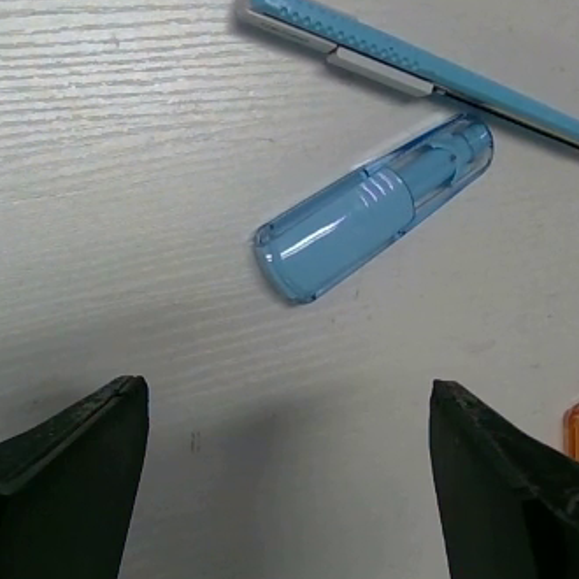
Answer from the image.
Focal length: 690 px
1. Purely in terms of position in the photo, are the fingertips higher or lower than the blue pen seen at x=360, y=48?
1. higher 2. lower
2. lower
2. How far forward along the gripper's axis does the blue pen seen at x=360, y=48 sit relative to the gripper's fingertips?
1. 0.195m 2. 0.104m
2. 0.104m
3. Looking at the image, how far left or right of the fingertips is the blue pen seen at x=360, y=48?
0.019m right
